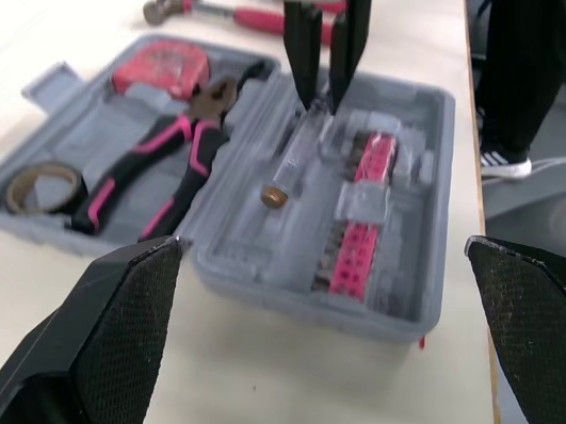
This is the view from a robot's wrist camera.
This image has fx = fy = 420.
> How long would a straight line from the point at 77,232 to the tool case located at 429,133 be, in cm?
about 22.4 centimeters
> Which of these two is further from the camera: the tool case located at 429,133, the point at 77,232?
the tool case located at 429,133
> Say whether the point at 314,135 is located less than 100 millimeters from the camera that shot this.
no
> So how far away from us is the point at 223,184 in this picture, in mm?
about 238 millimeters
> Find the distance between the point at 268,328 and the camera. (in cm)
about 19.6 centimeters
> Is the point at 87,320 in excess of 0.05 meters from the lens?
yes
